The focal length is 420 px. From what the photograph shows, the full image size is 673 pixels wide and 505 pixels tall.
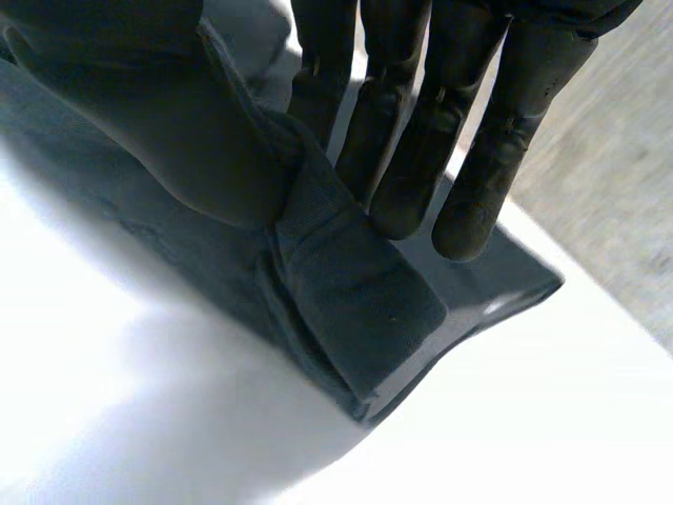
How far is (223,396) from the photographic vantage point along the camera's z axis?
0.160 meters

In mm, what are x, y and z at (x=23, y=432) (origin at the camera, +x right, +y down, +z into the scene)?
(-91, 54, 120)

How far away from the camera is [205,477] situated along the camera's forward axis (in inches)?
5.41

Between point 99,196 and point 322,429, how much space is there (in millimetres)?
143

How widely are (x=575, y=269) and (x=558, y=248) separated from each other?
1.81 inches

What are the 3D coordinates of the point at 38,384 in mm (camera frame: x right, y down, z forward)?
(-94, 43, 131)

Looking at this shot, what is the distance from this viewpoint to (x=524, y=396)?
27.0 centimetres

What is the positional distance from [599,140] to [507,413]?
1.501ft

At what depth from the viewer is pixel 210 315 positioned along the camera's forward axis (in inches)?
7.18

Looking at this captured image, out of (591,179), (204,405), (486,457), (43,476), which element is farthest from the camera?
(591,179)

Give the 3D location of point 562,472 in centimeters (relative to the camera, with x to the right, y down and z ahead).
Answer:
(13.2, 12.9, 23.7)

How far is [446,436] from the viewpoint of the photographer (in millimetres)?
208

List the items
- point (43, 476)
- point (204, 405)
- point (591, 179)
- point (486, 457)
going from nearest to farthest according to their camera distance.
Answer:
point (43, 476), point (204, 405), point (486, 457), point (591, 179)

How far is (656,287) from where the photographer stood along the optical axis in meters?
0.514

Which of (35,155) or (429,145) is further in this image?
(35,155)

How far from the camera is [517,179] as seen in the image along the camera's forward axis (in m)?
0.619

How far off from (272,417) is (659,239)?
55.6cm

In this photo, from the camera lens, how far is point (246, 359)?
0.177 metres

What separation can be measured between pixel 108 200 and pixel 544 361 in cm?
31.3

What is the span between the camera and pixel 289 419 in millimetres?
168

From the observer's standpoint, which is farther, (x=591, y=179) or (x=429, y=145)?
(x=591, y=179)

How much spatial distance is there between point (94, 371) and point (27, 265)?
0.165 ft
